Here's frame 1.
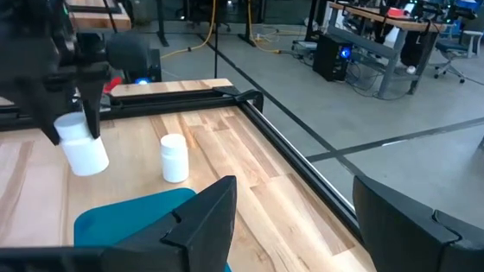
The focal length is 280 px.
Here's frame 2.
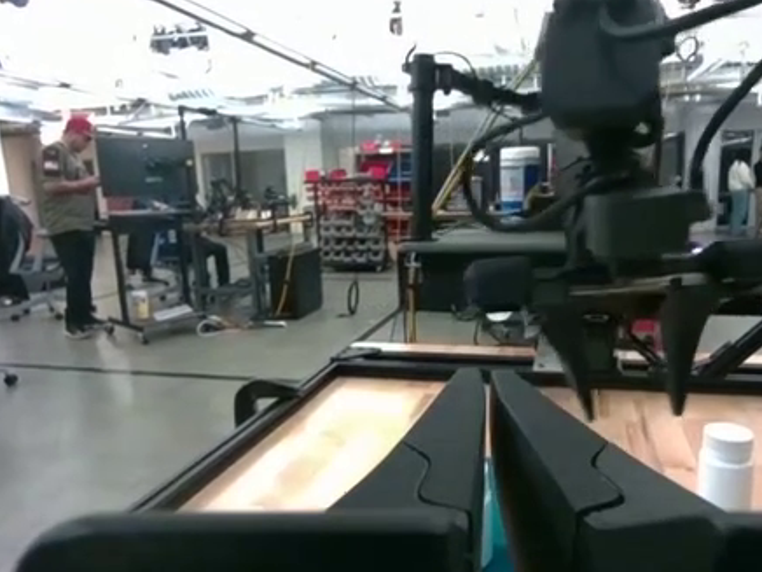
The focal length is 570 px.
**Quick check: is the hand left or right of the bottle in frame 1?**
Right.

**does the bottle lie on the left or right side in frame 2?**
Right.

